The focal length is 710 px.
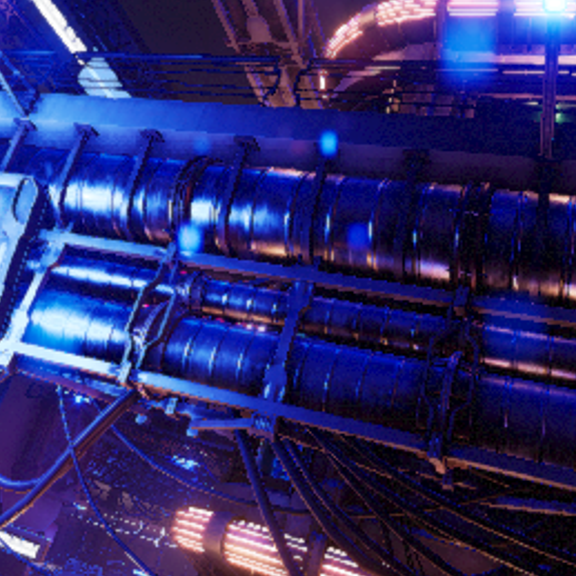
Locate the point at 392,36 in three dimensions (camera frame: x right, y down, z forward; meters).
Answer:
(2.90, -7.08, 19.10)

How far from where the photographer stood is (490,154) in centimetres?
1078

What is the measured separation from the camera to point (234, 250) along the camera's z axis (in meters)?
12.5

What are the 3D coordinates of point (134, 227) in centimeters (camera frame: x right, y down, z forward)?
(-285, -119, 1305)

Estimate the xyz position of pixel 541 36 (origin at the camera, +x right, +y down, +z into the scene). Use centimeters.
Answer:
(648, -650, 1763)

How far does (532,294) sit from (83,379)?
26.9 feet

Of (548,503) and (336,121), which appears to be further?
(336,121)

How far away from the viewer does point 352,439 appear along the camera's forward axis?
11.0 metres

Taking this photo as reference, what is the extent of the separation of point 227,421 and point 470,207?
516cm

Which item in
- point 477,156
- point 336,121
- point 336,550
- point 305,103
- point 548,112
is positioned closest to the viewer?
point 548,112

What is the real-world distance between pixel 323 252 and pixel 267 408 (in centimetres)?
263

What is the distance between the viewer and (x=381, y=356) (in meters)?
11.3

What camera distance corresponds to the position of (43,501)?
34.9m

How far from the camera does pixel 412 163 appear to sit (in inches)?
441

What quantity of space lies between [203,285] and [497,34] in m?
10.6

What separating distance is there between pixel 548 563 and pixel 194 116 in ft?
33.2

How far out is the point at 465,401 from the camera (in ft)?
34.3

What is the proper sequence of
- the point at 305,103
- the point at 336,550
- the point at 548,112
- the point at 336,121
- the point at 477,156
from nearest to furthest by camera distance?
the point at 548,112, the point at 477,156, the point at 336,121, the point at 336,550, the point at 305,103

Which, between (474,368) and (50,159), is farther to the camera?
(50,159)

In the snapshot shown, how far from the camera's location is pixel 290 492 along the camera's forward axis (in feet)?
48.3

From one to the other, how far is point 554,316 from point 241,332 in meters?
4.88

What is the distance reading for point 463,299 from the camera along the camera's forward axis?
1073cm

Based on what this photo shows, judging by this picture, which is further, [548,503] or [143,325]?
[143,325]
